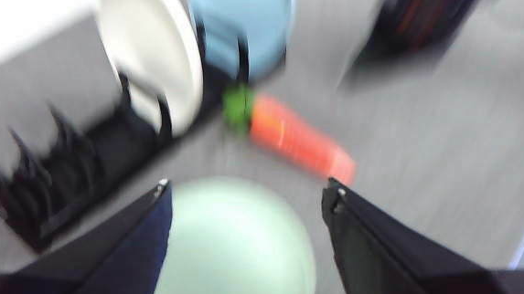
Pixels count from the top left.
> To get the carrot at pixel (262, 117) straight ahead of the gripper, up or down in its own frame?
Go down.
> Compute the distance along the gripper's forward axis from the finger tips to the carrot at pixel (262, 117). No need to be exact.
Estimated 34 centimetres.
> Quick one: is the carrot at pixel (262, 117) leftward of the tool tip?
No
